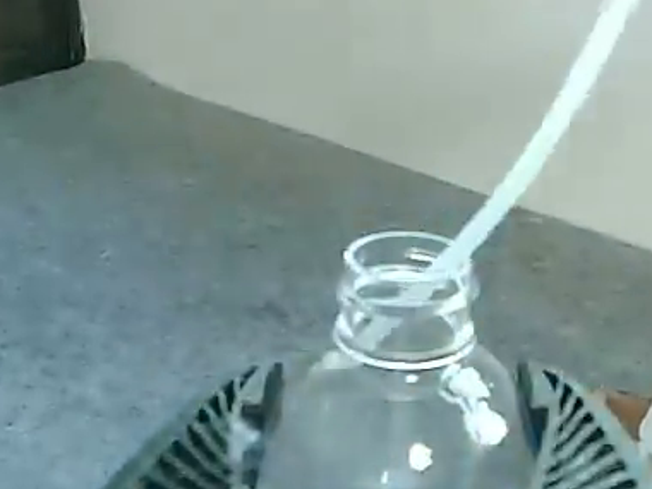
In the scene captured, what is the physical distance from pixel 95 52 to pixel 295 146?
278mm

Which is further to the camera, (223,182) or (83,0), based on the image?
(83,0)

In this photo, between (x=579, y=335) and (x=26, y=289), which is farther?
(x=26, y=289)

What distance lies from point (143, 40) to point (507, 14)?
1.213 feet

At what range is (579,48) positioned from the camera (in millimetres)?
466

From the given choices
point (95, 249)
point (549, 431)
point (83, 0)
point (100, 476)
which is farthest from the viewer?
point (83, 0)

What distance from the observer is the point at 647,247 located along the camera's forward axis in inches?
19.02

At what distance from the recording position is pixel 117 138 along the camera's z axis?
24.74 inches

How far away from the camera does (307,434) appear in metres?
0.108

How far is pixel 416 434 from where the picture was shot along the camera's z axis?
0.104 m

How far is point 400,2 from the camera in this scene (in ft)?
1.763

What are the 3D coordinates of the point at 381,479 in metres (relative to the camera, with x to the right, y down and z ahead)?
(0.008, 0.032, 0.104)

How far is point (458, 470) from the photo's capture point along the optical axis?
10.5 centimetres

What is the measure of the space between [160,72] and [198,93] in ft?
0.161

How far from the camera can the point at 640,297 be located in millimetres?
434

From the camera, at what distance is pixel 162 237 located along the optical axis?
1.635 feet

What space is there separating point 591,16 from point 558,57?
0.033 metres

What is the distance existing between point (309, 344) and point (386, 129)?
0.235 m

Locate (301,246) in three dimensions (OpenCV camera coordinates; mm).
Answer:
(-15, 1, 488)

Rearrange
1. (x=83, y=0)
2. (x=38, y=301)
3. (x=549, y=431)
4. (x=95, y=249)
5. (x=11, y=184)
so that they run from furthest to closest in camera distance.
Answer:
(x=83, y=0) > (x=11, y=184) > (x=95, y=249) > (x=38, y=301) > (x=549, y=431)

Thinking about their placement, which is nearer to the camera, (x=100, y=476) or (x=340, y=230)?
(x=100, y=476)

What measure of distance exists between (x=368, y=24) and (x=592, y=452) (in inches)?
19.83

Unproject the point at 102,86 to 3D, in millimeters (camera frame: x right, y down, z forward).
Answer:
(-198, -142, 723)
